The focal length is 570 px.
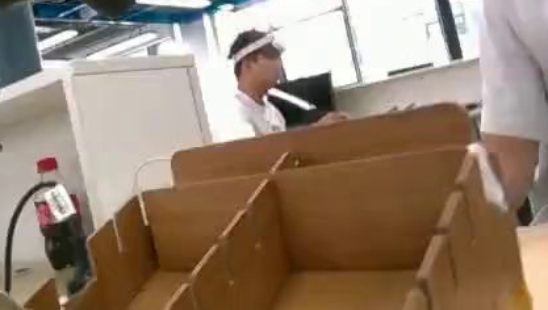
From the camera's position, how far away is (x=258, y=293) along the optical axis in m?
0.27

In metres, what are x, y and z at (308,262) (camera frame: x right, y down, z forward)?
(0.016, 0.052, 0.284)

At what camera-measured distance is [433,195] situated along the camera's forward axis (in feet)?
0.81

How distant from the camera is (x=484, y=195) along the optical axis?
0.753ft

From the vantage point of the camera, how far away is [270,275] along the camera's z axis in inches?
10.84

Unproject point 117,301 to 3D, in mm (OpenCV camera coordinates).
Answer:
(-88, 82, 314)

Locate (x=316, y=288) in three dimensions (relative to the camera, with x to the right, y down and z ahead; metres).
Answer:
(0.019, 0.062, 0.273)

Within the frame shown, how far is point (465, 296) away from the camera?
20.2 cm

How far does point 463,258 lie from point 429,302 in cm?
3.1

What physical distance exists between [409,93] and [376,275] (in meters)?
2.87

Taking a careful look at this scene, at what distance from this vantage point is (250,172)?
322 millimetres

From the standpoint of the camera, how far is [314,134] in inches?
11.66

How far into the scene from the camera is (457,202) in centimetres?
20.8

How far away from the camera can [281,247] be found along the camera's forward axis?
0.28 m
